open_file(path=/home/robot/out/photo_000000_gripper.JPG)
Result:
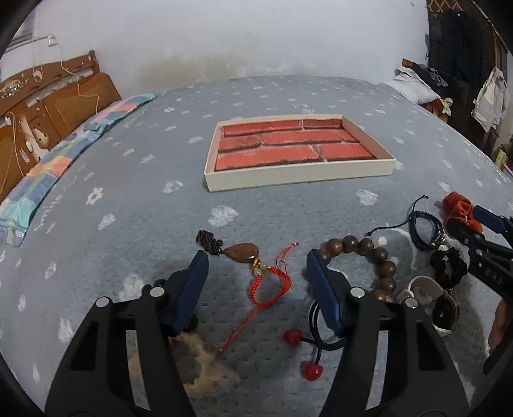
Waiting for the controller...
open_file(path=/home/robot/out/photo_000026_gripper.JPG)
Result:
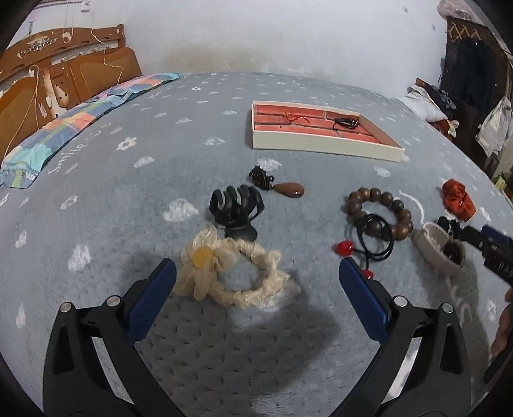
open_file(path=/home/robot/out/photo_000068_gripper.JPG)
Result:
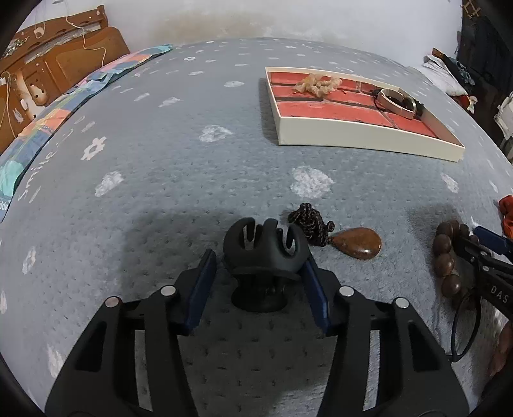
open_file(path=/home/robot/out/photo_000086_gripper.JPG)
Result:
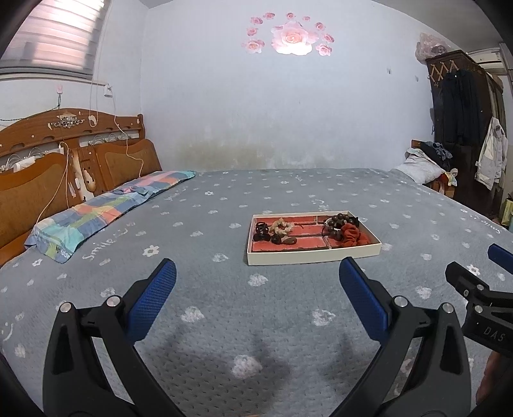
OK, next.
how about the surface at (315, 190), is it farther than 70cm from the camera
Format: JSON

{"answer": true}

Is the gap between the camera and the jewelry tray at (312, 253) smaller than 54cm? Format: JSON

{"answer": true}

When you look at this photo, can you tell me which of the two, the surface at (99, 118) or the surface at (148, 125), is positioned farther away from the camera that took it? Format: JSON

{"answer": "surface at (148, 125)"}

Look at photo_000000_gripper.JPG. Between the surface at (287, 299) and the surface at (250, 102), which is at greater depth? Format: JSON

{"answer": "surface at (250, 102)"}

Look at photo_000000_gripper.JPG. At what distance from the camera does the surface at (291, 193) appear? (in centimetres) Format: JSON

{"answer_cm": 29}

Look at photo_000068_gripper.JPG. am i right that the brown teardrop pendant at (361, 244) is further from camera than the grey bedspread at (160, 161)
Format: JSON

{"answer": false}

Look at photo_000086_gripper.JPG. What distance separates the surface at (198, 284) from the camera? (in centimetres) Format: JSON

{"answer_cm": 37}

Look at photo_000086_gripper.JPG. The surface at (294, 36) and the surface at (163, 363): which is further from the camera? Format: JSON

{"answer": "surface at (294, 36)"}

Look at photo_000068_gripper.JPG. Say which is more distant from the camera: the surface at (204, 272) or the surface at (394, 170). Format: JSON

{"answer": "surface at (394, 170)"}

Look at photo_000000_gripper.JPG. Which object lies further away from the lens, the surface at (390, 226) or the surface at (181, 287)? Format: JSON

{"answer": "surface at (390, 226)"}

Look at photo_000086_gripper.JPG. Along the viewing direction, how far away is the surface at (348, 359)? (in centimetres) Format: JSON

{"answer_cm": 18}

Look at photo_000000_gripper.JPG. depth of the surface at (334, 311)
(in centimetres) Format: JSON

{"answer_cm": 7}

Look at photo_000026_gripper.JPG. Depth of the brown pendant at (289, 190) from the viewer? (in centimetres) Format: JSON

{"answer_cm": 24}

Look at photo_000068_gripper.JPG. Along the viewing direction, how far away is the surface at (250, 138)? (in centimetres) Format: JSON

{"answer_cm": 21}

